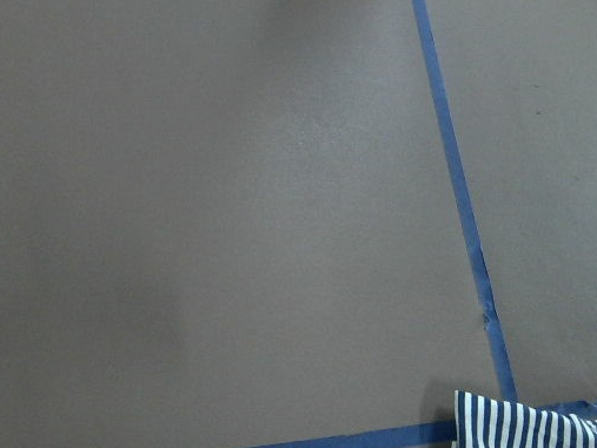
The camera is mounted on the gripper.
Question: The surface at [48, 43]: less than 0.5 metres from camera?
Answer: Yep

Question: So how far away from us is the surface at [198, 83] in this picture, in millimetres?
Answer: 306 millimetres from the camera.

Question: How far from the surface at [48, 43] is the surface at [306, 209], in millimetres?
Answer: About 165 millimetres, straight-line.

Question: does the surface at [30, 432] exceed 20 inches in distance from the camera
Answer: Nope

